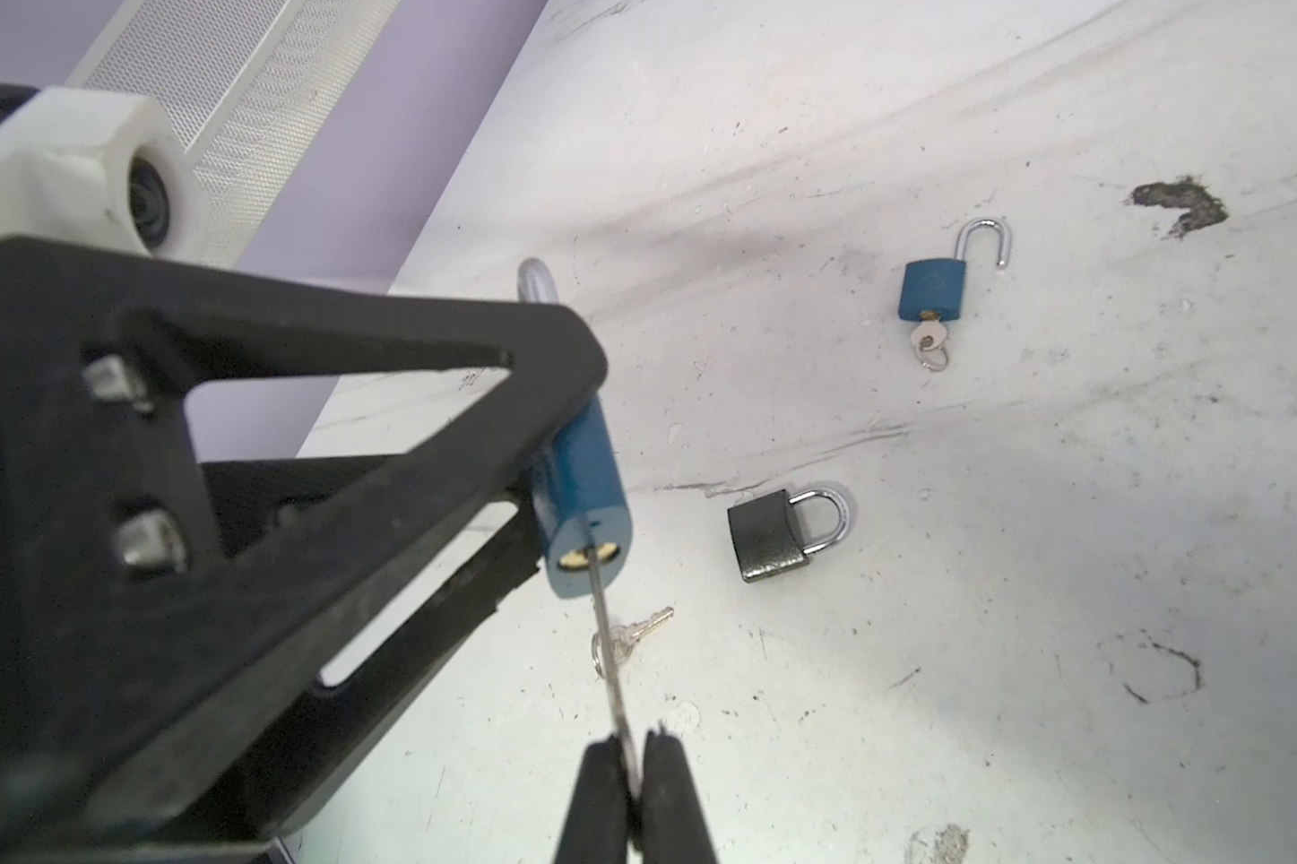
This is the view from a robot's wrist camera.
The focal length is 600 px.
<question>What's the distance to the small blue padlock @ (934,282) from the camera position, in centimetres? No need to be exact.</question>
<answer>27 cm or so.</answer>
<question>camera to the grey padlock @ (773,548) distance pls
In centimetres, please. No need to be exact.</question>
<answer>Depth: 26 cm.</answer>
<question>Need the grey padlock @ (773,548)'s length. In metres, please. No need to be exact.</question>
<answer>It comes to about 0.05 m.</answer>
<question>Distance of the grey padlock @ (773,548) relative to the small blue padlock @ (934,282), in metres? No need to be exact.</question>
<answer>Best guess: 0.13 m.</answer>
